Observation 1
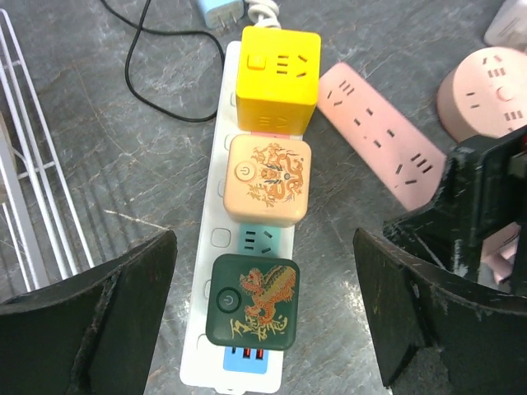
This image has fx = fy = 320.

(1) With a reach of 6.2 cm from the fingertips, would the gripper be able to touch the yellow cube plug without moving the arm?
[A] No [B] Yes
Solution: A
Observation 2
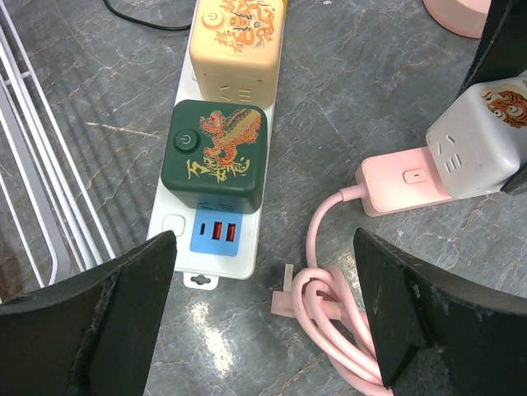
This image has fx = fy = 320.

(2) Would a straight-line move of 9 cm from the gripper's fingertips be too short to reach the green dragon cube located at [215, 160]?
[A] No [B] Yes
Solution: A
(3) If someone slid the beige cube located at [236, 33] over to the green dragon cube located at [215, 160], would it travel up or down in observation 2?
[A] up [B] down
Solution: B
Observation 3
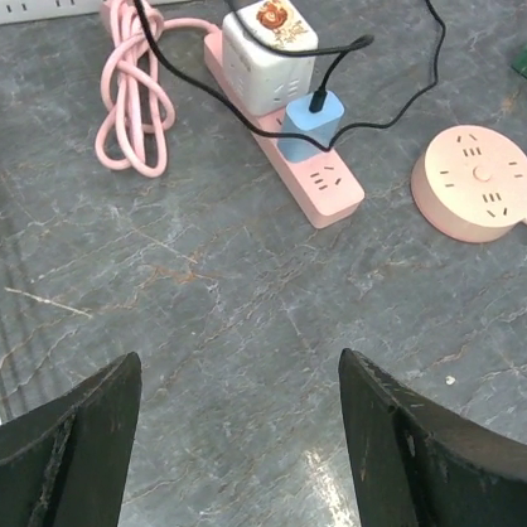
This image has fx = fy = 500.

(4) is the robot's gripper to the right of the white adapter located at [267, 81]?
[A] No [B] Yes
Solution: A
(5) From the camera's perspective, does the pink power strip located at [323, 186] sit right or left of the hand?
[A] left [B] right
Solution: B
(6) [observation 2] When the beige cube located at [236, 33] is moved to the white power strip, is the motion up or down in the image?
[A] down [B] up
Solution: A
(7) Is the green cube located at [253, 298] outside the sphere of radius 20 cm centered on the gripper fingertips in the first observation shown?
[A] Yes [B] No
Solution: B
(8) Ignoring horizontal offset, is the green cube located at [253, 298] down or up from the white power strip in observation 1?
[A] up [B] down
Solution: A
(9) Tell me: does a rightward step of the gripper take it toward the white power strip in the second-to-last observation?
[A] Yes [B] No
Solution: B
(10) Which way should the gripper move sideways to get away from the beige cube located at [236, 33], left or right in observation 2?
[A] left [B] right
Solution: B
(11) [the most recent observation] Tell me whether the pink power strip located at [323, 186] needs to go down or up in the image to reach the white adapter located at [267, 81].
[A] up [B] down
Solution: A
